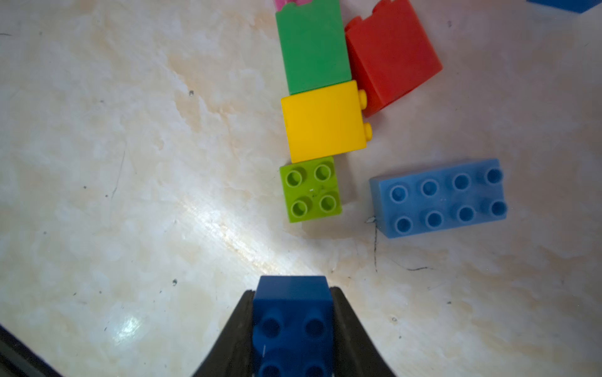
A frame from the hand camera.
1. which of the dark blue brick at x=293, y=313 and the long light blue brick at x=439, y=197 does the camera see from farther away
the long light blue brick
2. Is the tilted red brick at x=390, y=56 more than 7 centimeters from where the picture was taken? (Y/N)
Y
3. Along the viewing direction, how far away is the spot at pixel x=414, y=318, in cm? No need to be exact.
approx. 14 centimeters
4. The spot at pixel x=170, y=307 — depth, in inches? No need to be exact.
approx. 6 inches
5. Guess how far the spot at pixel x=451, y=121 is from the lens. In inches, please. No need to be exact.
approx. 5 inches
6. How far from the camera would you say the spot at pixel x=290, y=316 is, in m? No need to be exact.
approx. 0.08 meters
